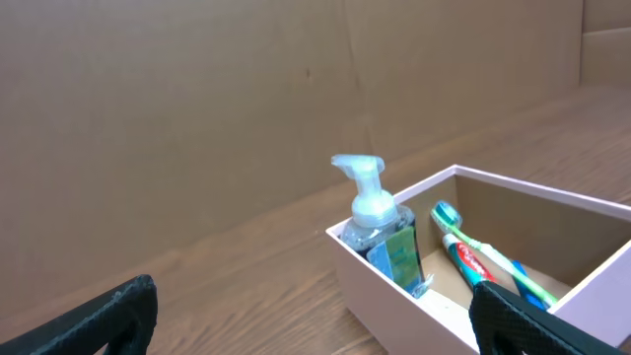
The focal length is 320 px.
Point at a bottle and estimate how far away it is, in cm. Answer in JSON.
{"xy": [380, 231], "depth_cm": 29.5}
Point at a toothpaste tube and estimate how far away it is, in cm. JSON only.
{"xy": [474, 271], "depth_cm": 33.7}
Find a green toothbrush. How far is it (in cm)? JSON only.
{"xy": [446, 216], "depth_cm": 35.9}
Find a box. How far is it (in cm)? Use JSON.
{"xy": [557, 230], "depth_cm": 30.2}
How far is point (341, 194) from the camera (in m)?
0.637
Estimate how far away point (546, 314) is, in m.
0.070
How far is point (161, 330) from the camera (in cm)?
40.3
